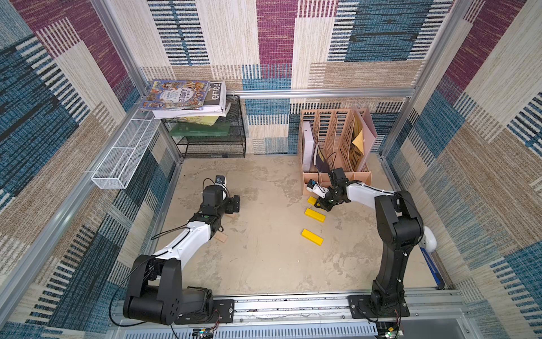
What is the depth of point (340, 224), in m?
0.960
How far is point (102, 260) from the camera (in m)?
0.714
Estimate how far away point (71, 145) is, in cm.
60.5
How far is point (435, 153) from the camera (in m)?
0.878
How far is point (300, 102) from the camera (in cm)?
102.3
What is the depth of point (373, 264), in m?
0.848
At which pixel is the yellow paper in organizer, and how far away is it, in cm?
(358, 141), 92.3 cm
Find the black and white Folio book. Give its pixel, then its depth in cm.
(215, 104), 82.1 cm
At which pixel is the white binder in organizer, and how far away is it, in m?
(308, 138), 1.007 m
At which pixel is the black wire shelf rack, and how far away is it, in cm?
(233, 145), 121.2 cm
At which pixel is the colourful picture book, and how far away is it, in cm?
(161, 95), 82.9 cm
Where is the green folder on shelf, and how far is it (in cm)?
(217, 129), 102.0 cm
